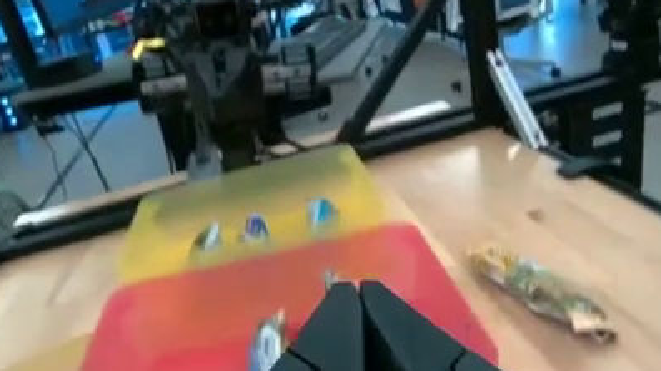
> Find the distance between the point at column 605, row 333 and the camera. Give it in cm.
about 37.4 cm
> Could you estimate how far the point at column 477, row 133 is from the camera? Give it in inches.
about 30.8 in
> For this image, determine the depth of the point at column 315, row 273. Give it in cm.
about 45.0 cm
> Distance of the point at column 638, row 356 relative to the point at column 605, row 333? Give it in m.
about 0.024 m
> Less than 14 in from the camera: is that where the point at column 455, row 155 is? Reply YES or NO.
NO
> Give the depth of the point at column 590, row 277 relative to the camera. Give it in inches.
about 17.4 in
